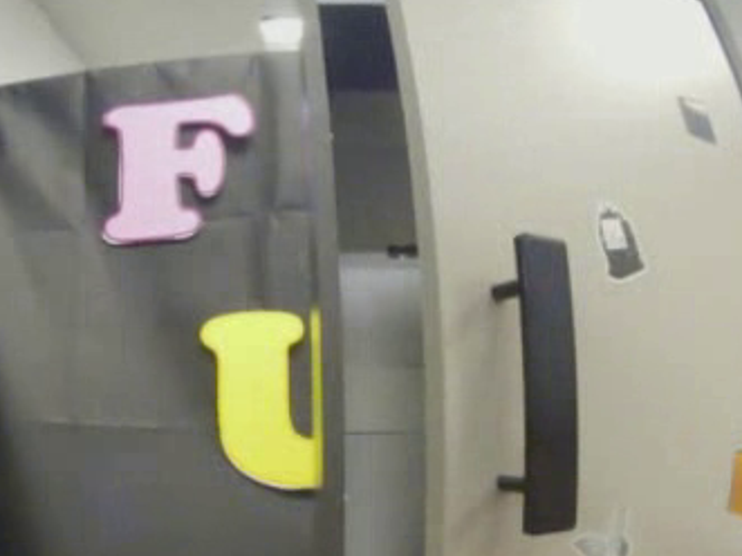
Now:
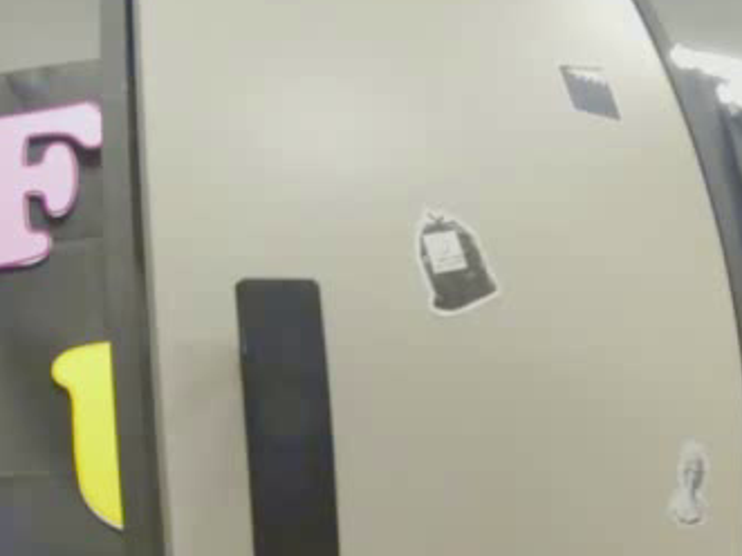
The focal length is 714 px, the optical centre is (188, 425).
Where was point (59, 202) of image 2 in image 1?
[209, 184]
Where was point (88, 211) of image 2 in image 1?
[238, 192]
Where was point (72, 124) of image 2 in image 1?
[220, 114]
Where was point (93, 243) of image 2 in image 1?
[243, 221]
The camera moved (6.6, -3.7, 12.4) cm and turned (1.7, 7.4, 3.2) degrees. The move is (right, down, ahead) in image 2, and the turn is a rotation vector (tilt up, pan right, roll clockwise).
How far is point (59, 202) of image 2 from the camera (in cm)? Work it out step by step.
Same point in image 1: (209, 184)
Lens distortion: too large to triangulate
Estimated depth ~ 107.6 cm
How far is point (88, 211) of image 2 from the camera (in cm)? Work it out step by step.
Same point in image 1: (238, 192)
Lens distortion: too large to triangulate
Estimated depth ~ 107.7 cm
